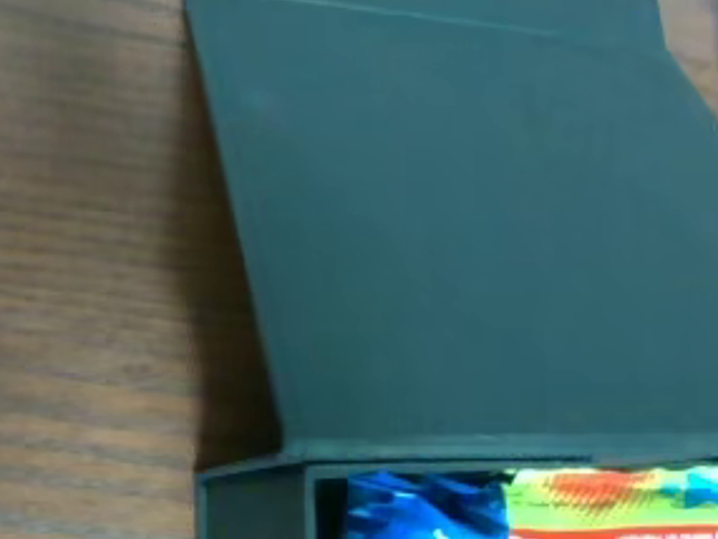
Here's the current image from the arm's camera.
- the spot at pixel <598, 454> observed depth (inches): 8
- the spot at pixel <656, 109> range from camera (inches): 13
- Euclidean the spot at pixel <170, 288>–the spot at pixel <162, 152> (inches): 2
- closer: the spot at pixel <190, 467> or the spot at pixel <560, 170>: spot at pixel <190, 467>
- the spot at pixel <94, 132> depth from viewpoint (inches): 10
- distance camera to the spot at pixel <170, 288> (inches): 10
